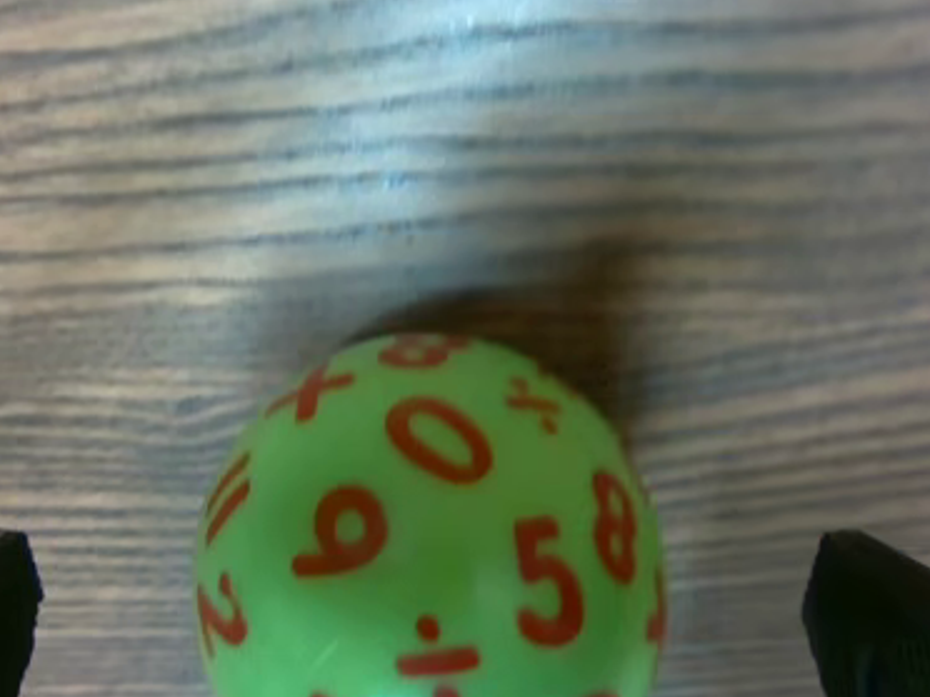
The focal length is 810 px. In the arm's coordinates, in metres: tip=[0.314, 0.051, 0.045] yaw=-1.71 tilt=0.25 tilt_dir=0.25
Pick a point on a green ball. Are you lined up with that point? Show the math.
Green ball: at (431, 593)
Where the gripper would land: (408, 579)
Gap right in the image ≈ 0.003 m
Gap up in the image ≈ 0.003 m
Image right, in the arm's axes = (cos(yaw), sin(yaw)) = (cos(-1.71), sin(-1.71)) = (-0.139, -0.990)
Image up, in the arm's axes = (-sin(yaw), cos(yaw)) = (0.990, -0.139)
Move = gap right × image right + gap up × image up = 0.003 × (-0.139, -0.990) + 0.003 × (0.990, -0.139) = (0.003, -0.003) m
Goal = tip + move = (0.314, 0.051) + (0.003, -0.003) = (0.317, 0.048) m
Distance to move = √(0.003² + (-0.003)²) = 0.004 m
Lined up (within 0.02 m)? 0.004 < 0.02, so yes
